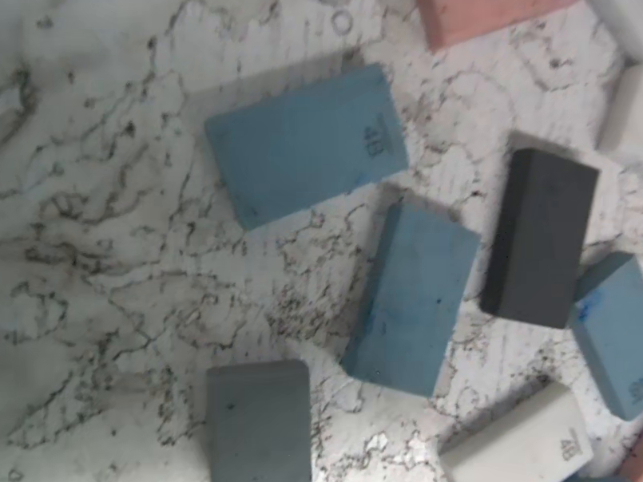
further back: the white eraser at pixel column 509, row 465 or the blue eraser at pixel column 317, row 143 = white eraser
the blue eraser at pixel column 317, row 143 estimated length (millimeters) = 43
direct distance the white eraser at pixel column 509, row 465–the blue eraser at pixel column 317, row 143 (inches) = 3.9
